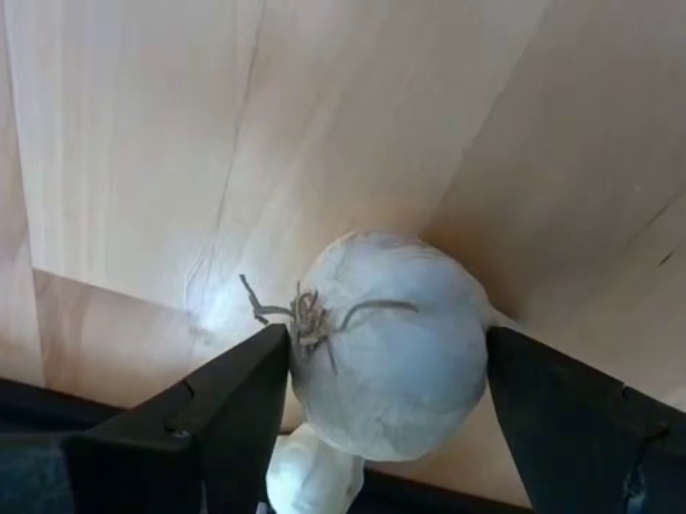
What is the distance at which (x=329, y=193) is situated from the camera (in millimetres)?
105

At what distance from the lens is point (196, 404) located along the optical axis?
6.5 cm

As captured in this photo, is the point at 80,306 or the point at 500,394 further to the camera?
the point at 80,306

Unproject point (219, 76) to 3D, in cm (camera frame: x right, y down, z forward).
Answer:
(-2.4, -3.5, 9.1)

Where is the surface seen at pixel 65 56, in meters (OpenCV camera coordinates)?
(-0.054, -0.039, 0.091)

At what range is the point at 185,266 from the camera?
0.12m

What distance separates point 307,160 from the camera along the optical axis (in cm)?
10.1

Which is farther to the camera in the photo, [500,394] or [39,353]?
[39,353]

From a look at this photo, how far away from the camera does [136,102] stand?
95 mm

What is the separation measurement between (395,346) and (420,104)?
48 mm

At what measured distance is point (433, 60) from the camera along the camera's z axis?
0.281 feet

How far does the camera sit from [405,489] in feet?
0.59

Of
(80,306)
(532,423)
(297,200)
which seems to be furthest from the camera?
(80,306)

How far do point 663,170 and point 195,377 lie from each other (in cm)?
10.1

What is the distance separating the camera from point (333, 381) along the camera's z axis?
3.69 inches

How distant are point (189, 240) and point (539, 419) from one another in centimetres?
8.8

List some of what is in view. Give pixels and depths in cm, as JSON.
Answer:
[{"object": "white garlic bulb", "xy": [389, 347], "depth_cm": 9.1}]

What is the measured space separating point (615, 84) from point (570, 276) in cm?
4.8
